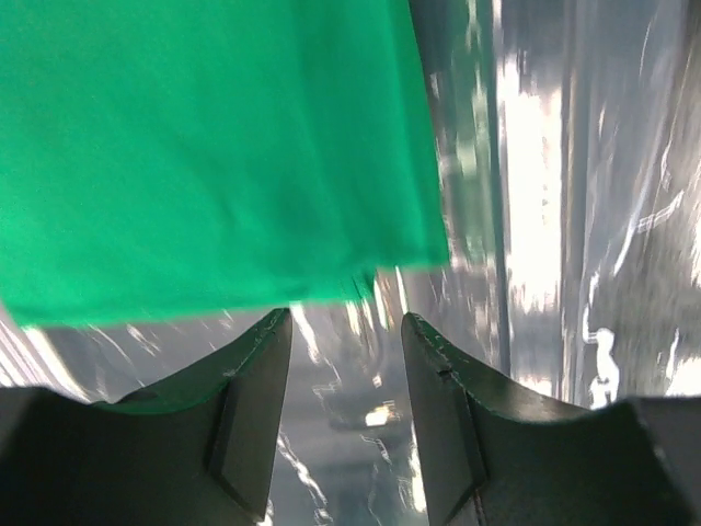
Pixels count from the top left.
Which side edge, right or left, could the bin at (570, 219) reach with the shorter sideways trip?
Right

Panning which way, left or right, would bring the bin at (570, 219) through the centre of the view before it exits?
Right

